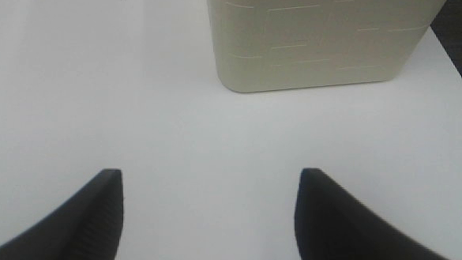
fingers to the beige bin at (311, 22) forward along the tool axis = 27.1 cm.
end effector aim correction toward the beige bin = Right: 10.2 cm and up: 0.3 cm.
